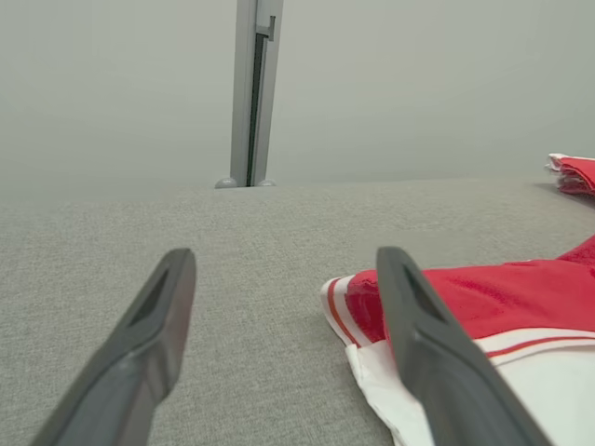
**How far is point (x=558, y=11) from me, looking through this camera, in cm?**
77.1cm

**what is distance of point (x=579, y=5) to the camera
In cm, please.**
77.2cm

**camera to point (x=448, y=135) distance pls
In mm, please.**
843mm

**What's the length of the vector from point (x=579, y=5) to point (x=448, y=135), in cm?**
30.8cm

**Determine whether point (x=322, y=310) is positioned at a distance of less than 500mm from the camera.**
Yes

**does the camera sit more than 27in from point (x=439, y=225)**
No

